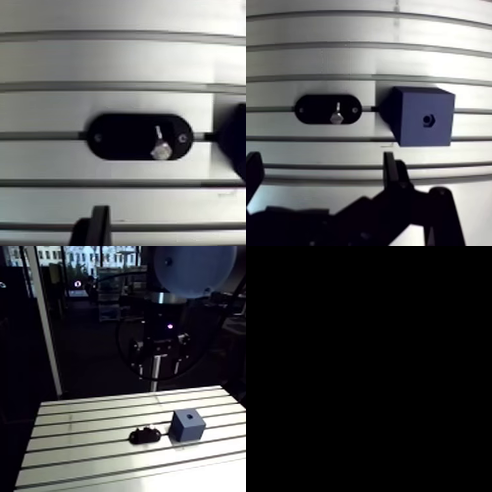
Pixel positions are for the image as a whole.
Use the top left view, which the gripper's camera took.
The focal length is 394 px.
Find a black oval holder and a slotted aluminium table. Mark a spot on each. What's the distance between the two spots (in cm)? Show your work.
Black oval holder: at (114, 137), depth: about 37.3 cm
Slotted aluminium table: at (13, 64), depth: about 36.2 cm
Difference in the image plane: about 12.3 cm
Depth difference = 37.3 - 36.2 = 1.1 cm
Total distance = sqrt(difference in the image plane^2 + depth difference^2) = sqrt(12.3^2 + 1.1^2) = 12.3 cm
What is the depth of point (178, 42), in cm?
36.6
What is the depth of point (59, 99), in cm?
37.5
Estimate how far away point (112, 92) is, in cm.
37.7
